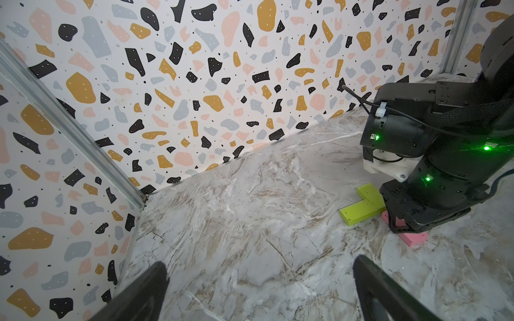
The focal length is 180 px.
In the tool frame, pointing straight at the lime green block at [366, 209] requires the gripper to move down.
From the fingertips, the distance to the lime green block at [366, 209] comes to 32 cm.
